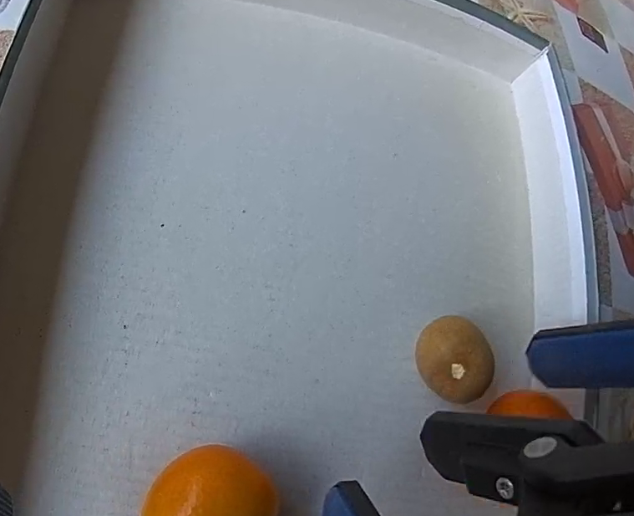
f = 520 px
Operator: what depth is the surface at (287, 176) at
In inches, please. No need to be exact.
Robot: 7 inches
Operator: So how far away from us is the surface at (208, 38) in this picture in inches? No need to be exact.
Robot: 8 inches
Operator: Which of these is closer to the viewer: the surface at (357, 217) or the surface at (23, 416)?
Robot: the surface at (23, 416)
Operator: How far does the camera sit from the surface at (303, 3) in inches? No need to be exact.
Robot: 8 inches
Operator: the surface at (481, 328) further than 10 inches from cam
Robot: no
